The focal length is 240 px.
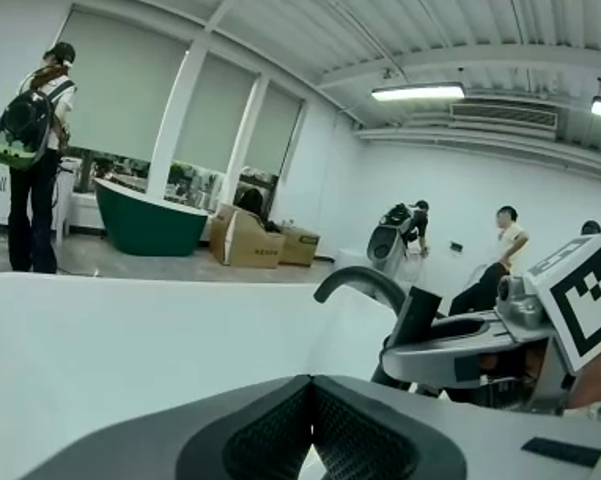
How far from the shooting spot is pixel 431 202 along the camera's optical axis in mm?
3236

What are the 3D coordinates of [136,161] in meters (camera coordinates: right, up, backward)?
(-1.933, 0.961, -2.464)

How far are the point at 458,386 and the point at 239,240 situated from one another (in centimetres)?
258.9

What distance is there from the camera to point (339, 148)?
3.94 meters

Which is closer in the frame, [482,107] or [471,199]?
[482,107]

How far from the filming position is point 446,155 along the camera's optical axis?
10.269 ft

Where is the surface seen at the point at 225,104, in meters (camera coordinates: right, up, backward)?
(-0.974, 1.785, -2.869)

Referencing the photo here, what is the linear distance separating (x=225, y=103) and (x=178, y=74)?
2.251ft

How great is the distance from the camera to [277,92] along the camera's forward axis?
125.35 inches

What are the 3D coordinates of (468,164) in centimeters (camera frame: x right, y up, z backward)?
(233.8, 110.8, -288.6)

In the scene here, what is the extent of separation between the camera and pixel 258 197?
3497mm

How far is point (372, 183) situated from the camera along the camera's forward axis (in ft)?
13.26

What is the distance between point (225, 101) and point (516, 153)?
3807 millimetres

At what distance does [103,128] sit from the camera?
210.8 cm

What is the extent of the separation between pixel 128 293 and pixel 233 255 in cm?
205.9

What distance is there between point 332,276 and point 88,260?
2279 millimetres

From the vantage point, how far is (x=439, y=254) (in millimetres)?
3066

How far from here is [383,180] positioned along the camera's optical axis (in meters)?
3.89

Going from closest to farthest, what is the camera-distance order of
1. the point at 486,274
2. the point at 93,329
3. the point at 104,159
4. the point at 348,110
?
the point at 93,329 < the point at 486,274 < the point at 104,159 < the point at 348,110

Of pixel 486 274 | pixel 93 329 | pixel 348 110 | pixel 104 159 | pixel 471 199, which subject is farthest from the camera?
pixel 348 110

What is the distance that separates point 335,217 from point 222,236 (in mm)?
2300

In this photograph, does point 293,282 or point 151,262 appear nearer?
point 151,262

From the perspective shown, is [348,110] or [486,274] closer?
[486,274]
